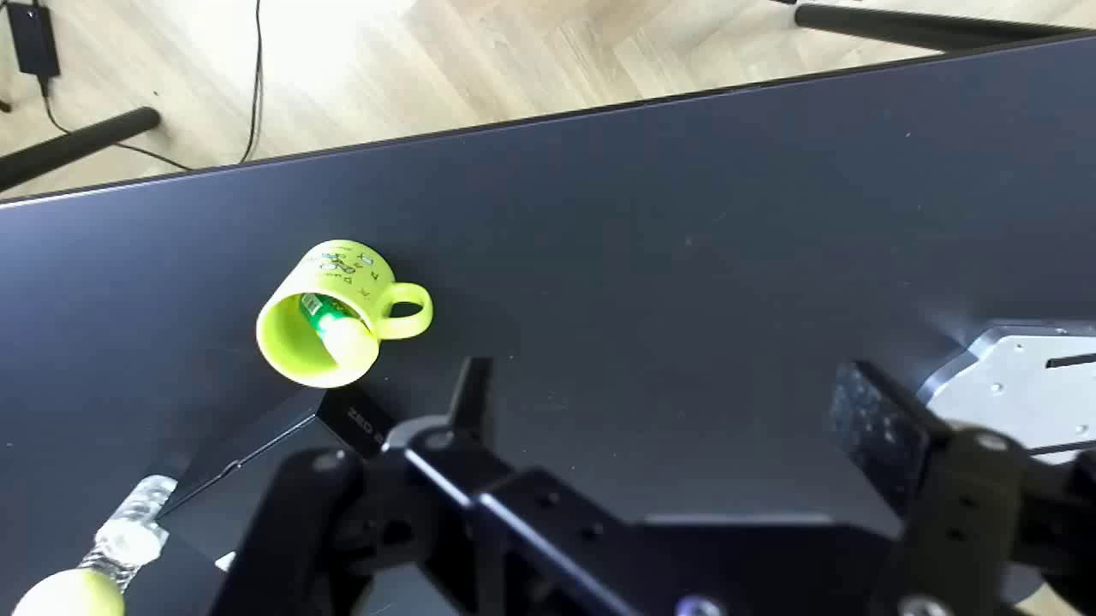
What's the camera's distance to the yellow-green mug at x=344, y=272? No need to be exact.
48cm
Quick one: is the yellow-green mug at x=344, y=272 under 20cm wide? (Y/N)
Y
